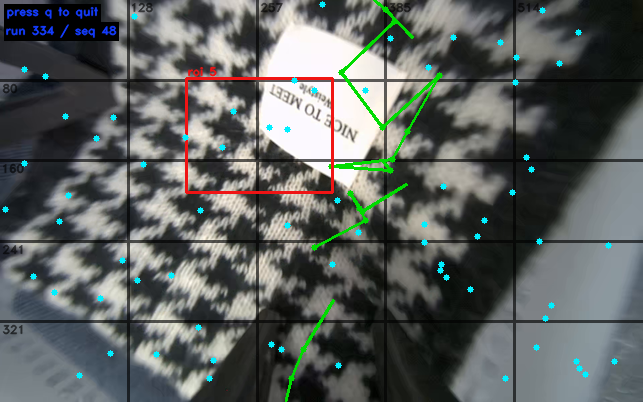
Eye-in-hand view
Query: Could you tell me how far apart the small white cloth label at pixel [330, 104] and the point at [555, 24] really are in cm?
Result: ~7.5 centimeters
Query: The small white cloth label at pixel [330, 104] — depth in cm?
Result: ~8.1 centimeters
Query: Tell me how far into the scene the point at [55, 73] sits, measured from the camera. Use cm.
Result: ~8.2 centimeters
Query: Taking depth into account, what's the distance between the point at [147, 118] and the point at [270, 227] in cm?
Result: ~6.9 centimeters
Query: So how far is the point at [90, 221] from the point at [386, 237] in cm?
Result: ~13.0 centimeters
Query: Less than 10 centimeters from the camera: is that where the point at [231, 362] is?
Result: yes
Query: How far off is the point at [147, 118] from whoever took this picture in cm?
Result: ~9.6 centimeters
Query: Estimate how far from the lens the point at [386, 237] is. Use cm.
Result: ~9.0 centimeters
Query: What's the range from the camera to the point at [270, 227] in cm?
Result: ~9.6 centimeters
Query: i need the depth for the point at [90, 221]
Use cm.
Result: ~10.1 centimeters
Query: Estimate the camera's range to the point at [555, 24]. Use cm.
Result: ~7.2 centimeters
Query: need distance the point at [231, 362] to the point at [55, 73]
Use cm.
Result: ~11.3 centimeters
